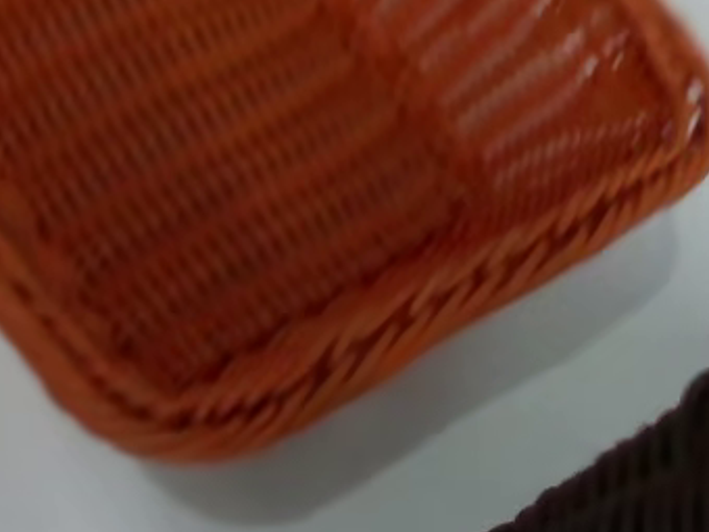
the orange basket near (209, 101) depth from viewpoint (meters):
0.41
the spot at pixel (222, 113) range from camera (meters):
0.41
